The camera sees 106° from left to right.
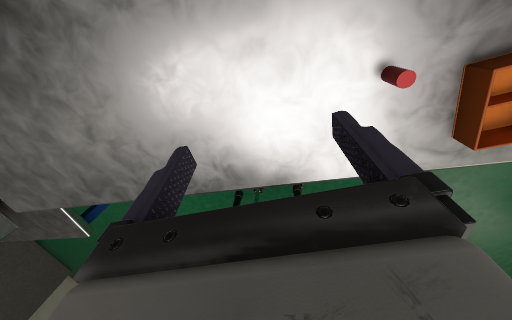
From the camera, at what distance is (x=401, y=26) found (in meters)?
0.29

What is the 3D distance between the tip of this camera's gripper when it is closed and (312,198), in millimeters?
94

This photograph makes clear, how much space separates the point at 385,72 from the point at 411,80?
1.84 inches

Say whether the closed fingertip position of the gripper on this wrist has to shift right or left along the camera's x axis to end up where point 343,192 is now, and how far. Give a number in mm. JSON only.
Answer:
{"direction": "right", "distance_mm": 26}

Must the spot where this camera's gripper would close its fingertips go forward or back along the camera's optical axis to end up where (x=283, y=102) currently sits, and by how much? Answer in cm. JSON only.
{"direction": "forward", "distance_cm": 22.0}

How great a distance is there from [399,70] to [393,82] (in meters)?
0.02

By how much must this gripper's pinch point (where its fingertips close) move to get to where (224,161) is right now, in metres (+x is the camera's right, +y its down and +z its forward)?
(-0.076, 0.018, 0.309)

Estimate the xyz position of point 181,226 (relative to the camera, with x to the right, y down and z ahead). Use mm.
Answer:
(-26, 23, 67)

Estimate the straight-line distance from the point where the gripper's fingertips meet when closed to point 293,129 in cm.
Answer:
26.1

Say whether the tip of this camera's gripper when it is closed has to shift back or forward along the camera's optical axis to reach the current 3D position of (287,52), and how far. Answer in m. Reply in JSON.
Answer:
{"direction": "forward", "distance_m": 0.176}

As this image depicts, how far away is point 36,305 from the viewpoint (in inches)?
95.70

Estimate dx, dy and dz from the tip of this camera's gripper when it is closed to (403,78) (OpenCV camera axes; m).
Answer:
(0.209, -0.102, 0.127)

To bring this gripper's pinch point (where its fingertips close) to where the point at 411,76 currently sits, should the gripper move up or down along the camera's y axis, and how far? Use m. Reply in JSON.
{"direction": "up", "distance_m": 0.104}

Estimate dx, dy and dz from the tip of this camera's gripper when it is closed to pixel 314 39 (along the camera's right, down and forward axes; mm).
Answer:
(92, -179, 161)

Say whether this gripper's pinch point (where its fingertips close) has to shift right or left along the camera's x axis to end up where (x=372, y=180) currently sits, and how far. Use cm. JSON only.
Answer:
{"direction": "right", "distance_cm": 5.3}

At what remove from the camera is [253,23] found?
0.31 m

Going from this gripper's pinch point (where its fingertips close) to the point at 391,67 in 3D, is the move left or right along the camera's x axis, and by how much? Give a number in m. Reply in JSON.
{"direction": "right", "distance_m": 0.213}

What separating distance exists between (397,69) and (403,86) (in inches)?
1.16

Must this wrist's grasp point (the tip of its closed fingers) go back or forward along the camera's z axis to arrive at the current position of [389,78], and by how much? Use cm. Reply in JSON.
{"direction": "forward", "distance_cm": 14.9}

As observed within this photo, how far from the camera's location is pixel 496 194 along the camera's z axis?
4.469 ft
